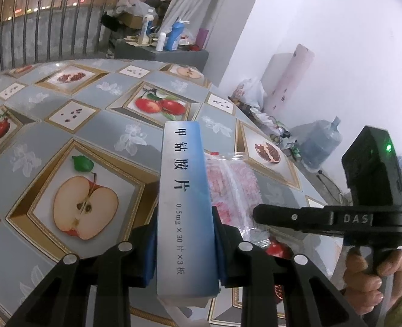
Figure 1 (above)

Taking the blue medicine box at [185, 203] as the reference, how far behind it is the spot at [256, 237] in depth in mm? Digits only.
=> 65
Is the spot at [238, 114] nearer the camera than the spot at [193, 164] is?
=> No.
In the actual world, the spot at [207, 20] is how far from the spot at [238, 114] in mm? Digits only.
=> 1295
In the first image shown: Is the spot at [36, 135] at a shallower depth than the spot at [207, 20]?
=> Yes.
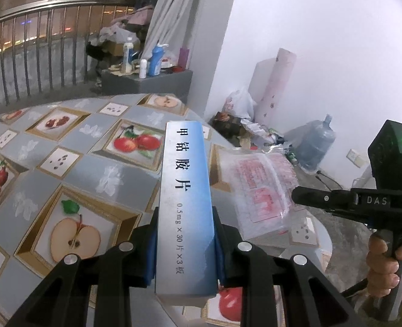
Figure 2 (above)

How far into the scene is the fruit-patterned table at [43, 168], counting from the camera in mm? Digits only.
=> 222
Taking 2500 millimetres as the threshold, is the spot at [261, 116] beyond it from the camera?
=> No.
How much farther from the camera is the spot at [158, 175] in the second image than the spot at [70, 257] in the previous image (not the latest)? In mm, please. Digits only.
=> 222
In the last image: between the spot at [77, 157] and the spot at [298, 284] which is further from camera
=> spot at [77, 157]
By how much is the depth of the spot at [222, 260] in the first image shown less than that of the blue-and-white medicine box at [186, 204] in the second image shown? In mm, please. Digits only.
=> 29
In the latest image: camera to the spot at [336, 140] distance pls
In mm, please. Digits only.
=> 1275
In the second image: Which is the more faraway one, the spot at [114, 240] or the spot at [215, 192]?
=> spot at [215, 192]
